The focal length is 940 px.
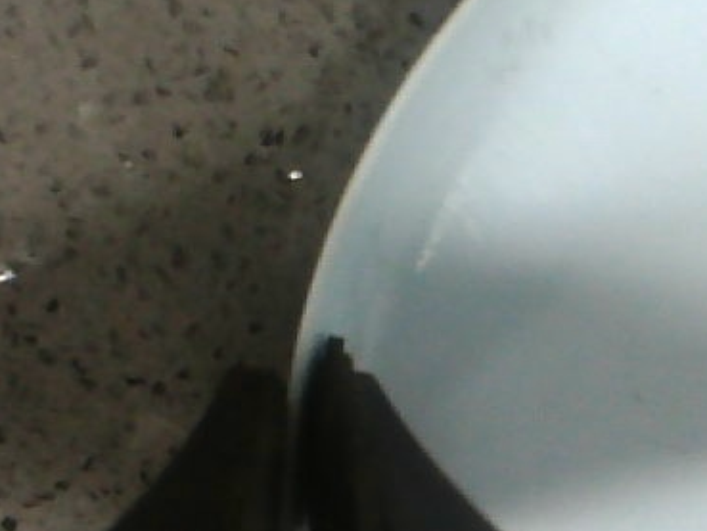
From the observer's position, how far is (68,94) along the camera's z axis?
12.1 centimetres

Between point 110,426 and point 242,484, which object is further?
point 110,426

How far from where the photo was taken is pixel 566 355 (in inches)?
5.40

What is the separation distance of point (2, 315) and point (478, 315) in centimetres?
6.6

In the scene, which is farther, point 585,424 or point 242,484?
point 585,424

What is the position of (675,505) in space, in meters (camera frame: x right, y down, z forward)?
(0.047, 0.035, 0.143)

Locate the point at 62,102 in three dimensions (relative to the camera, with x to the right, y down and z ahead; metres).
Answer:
(-0.038, -0.021, 0.121)

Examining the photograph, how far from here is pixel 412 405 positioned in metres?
0.136

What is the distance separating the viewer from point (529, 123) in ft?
0.426

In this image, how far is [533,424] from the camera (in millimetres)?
139

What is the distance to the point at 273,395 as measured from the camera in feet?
0.365

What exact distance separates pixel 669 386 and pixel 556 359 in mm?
17

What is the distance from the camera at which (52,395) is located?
12.8 centimetres

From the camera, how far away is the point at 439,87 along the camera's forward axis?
0.127 m

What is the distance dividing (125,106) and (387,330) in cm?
4.8

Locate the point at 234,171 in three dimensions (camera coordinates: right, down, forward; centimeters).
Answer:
(-1.6, -1.3, 12.4)

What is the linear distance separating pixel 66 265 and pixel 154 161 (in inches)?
0.73

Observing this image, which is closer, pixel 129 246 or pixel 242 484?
pixel 242 484

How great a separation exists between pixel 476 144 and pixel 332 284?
0.091ft

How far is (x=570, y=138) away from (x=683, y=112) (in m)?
0.016

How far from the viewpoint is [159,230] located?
125mm
